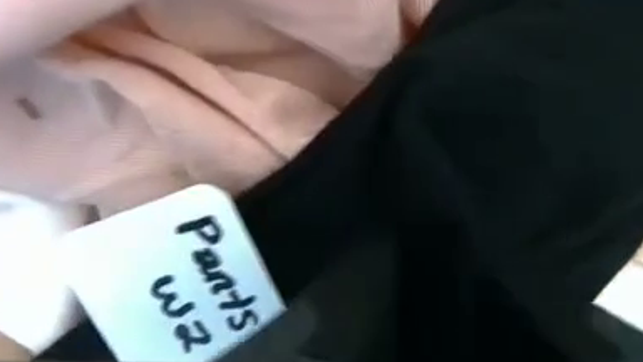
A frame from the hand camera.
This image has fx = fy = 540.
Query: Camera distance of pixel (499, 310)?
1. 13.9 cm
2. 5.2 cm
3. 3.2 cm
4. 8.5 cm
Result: 4
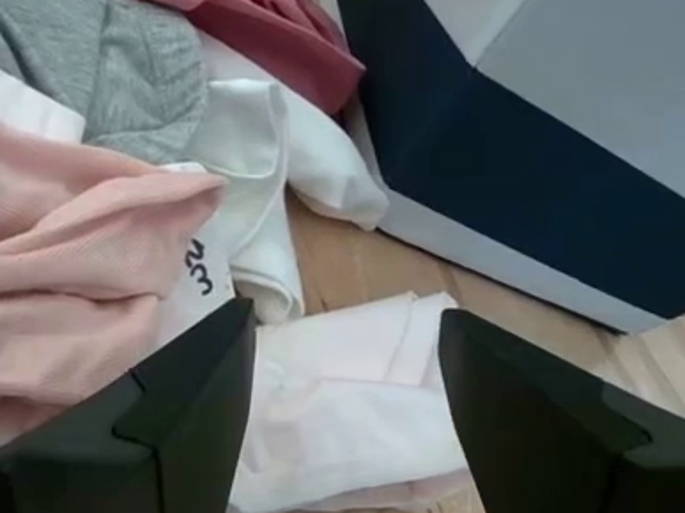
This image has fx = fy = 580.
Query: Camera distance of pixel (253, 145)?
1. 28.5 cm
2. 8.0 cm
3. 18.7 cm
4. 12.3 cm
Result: 3
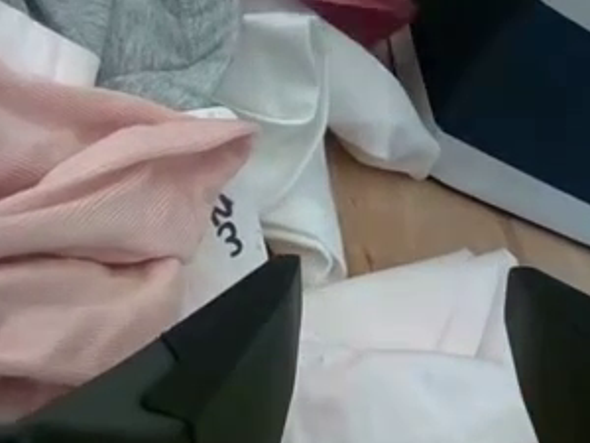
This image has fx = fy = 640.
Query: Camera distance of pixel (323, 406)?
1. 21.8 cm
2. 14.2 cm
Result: 2
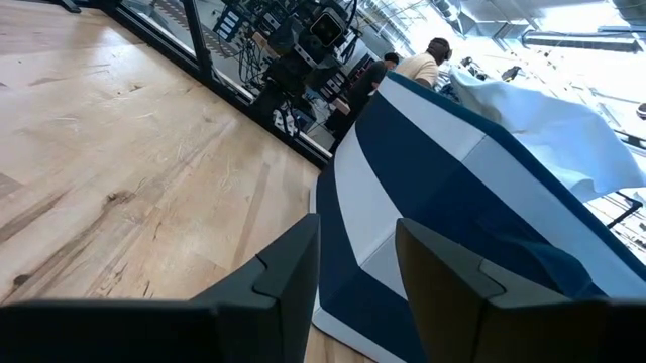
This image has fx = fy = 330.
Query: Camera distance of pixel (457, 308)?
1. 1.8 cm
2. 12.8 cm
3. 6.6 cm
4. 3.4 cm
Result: 3
